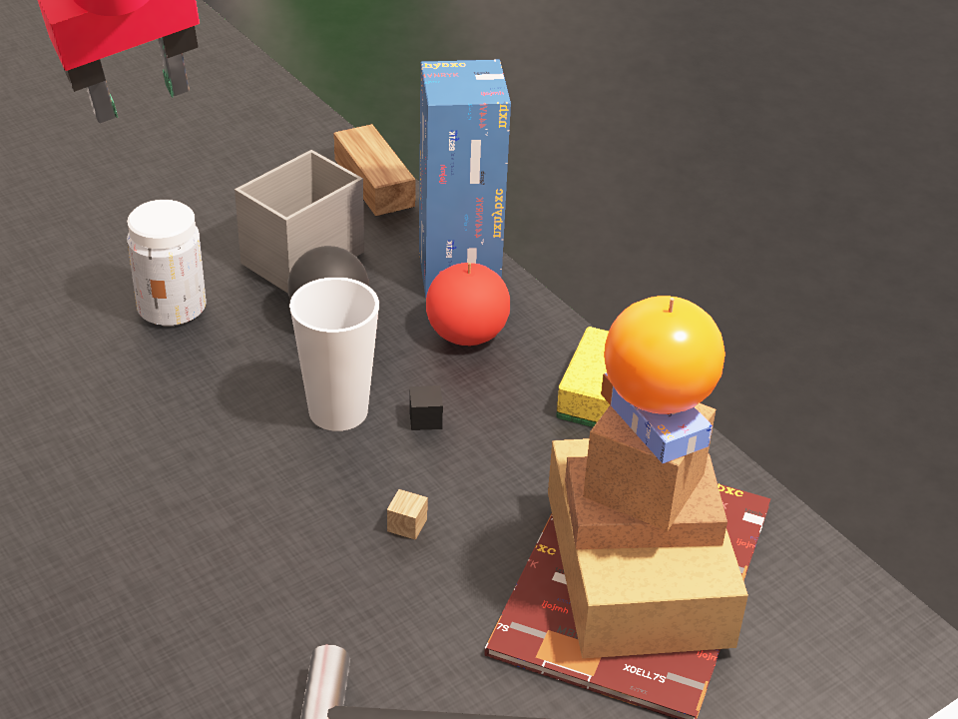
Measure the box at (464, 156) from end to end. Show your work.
Real size: about 17.6 cm
Endpoints: (463, 262), (465, 61)
Size in the image = sqrt((465 - 463)^2 + (262 - 61)^2) = 201 px
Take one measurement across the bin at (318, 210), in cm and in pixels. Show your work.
Real size: about 12.8 cm
Endpoints: (239, 252), (362, 188)
Size in the image = sqrt((362 - 239)^2 + (252 - 188)^2) = 139 px
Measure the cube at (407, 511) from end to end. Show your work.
Real size: about 3.2 cm
Endpoints: (401, 534), (413, 493)
Size in the image = sqrt((413 - 401)^2 + (534 - 493)^2) = 43 px
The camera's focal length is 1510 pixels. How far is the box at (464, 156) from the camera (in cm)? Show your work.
Depth = focal length * real size / size in the image = 1510 * 17.6 / 201 = 132.2 cm
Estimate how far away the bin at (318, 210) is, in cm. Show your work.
Depth = focal length * real size / size in the image = 1510 * 12.8 / 139 = 139.1 cm
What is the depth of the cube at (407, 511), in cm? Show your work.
Depth = focal length * real size / size in the image = 1510 * 3.2 / 43 = 112.4 cm
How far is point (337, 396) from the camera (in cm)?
119.9
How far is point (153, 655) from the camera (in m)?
1.047
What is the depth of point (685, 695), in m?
1.025
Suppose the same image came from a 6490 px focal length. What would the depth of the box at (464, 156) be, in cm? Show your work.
Depth = focal length * real size / size in the image = 6490 * 17.6 / 201 = 568.3 cm
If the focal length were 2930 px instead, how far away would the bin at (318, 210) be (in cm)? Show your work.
Depth = focal length * real size / size in the image = 2930 * 12.8 / 139 = 269.8 cm
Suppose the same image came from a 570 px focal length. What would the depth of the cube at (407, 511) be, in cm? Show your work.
Depth = focal length * real size / size in the image = 570 * 3.2 / 43 = 42.4 cm
